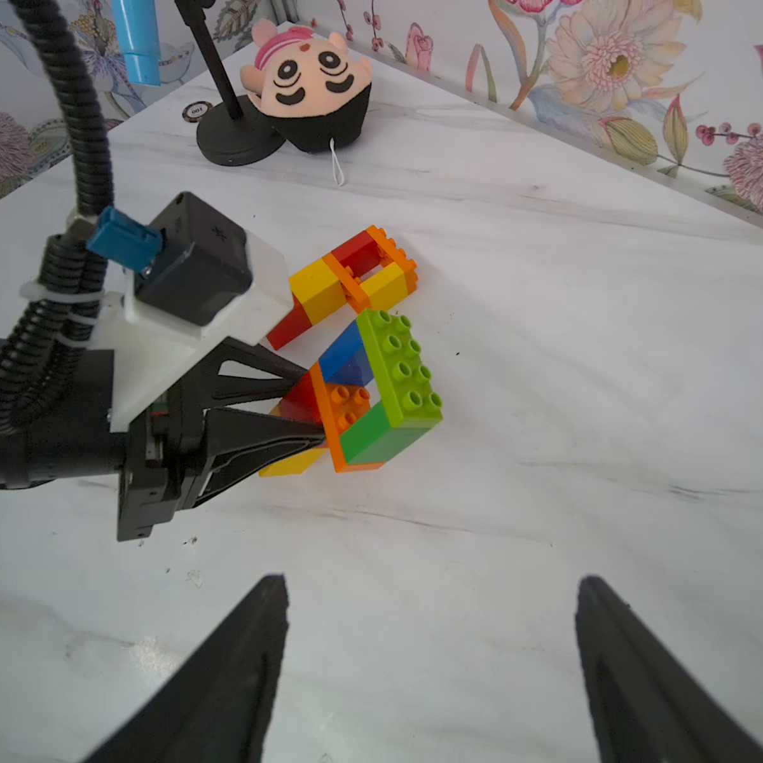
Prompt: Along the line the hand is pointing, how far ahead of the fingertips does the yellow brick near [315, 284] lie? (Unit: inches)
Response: Roughly 11.7 inches

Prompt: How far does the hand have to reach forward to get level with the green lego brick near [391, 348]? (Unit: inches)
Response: Roughly 5.3 inches

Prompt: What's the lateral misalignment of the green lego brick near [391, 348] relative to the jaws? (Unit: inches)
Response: Left: 0.8 inches

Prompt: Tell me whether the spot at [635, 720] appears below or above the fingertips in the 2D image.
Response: Below

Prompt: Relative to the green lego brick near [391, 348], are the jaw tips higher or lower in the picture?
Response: Lower

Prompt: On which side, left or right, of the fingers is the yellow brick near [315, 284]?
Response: Left

